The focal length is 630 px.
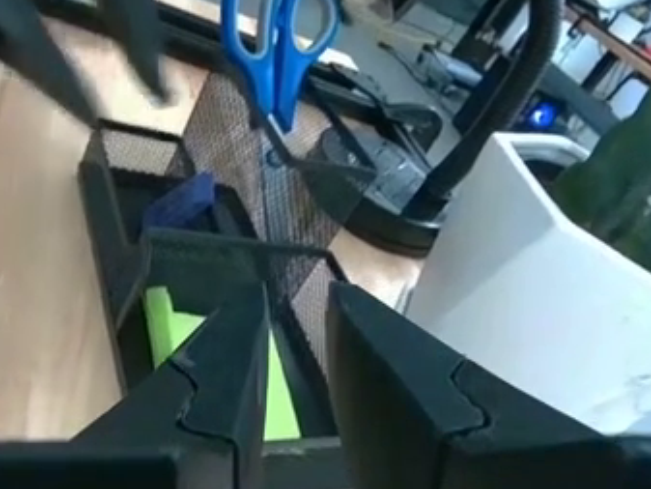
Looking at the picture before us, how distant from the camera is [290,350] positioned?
0.323m

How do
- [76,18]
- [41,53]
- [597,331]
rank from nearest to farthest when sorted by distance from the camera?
[41,53] < [597,331] < [76,18]

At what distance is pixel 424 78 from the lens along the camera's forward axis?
12.890 ft

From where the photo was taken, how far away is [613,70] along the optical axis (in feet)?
11.809

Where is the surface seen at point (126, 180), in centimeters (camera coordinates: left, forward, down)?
(11.6, 35.2, -3.7)

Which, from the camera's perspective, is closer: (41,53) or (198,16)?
(41,53)

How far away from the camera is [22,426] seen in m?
0.223

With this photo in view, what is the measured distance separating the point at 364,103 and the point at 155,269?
1.289ft

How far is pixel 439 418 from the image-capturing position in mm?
67

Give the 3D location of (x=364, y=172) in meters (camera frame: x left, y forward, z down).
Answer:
(-0.017, 0.301, -0.034)

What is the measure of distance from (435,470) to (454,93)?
4.076 meters

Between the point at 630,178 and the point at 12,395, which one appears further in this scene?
the point at 630,178

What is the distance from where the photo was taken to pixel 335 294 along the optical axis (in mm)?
102

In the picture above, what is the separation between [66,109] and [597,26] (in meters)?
3.623

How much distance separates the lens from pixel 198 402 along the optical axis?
2.53 inches

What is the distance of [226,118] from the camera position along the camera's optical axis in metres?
0.332

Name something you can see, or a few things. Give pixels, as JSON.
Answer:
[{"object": "dark mesh box", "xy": [124, 171]}]

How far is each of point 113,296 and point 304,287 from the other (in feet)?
0.336
